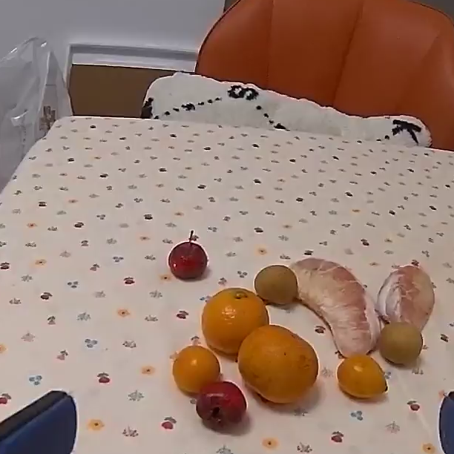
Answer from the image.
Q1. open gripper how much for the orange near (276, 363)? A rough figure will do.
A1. About 4 cm.

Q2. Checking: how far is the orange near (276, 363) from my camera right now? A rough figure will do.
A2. The depth is 28 cm.

